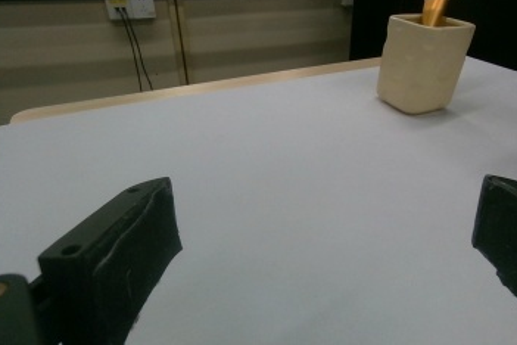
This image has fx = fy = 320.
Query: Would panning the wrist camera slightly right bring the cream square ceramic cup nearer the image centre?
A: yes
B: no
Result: A
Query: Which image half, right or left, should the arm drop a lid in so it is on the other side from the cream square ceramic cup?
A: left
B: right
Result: A
